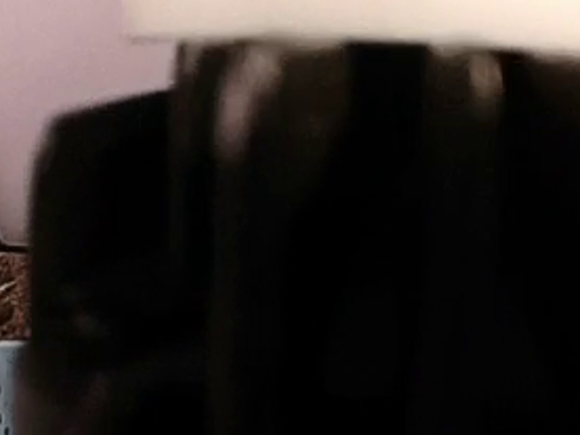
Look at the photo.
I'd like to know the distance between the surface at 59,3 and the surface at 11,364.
Approximately 37.4 cm.
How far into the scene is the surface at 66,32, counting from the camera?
Approximately 70.3 cm.
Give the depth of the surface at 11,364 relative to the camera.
Approximately 51.2 cm.
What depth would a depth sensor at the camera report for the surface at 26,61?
Approximately 73.1 cm.
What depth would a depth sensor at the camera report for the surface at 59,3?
Approximately 69.0 cm.
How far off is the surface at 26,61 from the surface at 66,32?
Approximately 6.3 cm.
